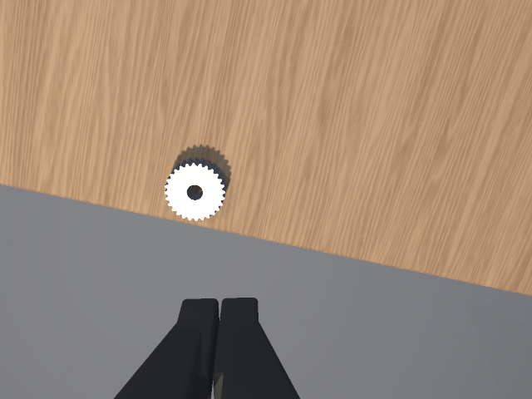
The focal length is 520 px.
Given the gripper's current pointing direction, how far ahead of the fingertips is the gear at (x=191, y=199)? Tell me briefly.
222 mm or so.
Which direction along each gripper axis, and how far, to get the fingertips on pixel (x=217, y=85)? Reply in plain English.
Should be 15 mm to the left, 39 mm up and 239 mm forward.
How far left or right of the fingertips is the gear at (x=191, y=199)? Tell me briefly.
Roughly 34 mm to the left.
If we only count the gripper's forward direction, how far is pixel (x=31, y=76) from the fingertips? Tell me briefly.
Roughly 239 mm.
